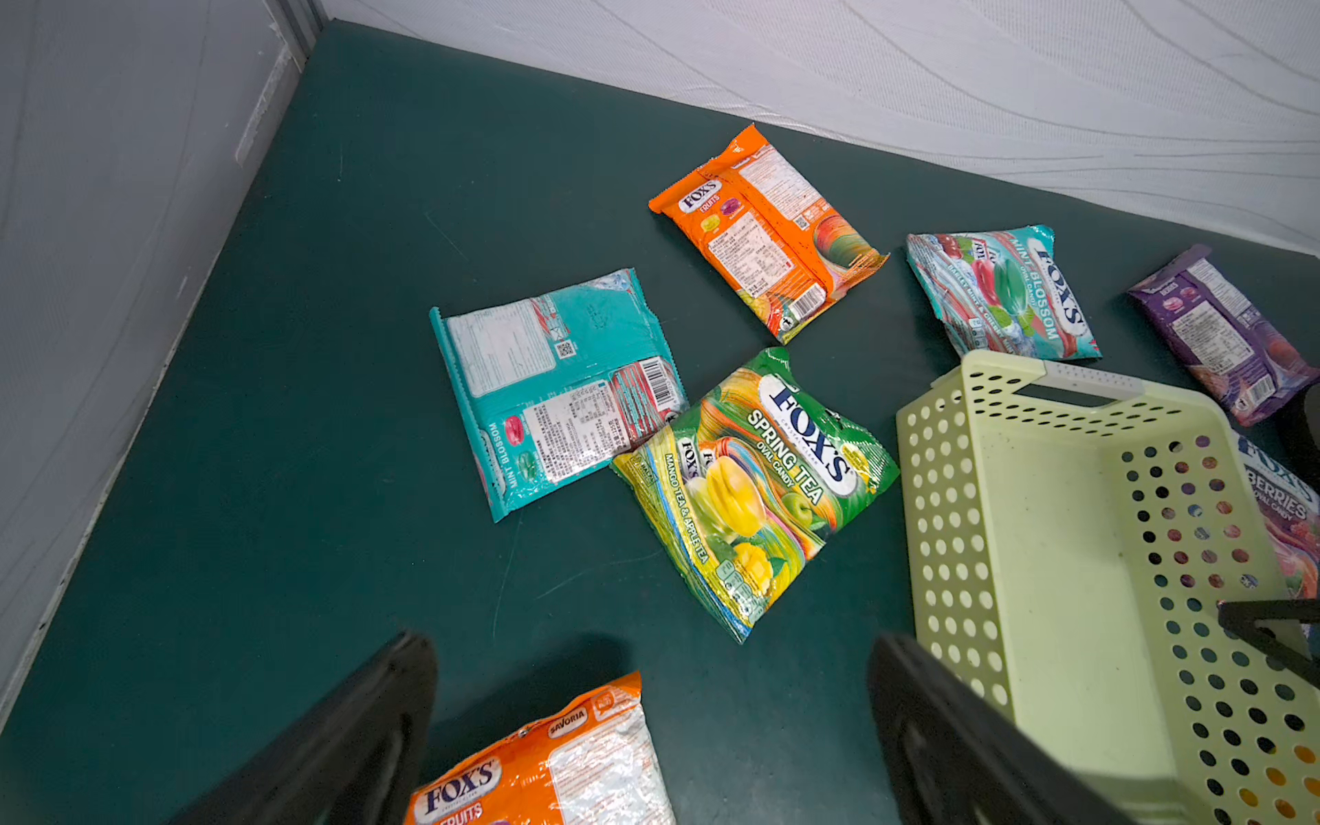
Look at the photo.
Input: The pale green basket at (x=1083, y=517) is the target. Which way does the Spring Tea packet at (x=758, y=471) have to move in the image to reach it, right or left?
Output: right
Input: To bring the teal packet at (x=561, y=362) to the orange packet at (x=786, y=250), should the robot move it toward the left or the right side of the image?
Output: right
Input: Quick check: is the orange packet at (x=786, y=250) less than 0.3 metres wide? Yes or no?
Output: Yes.
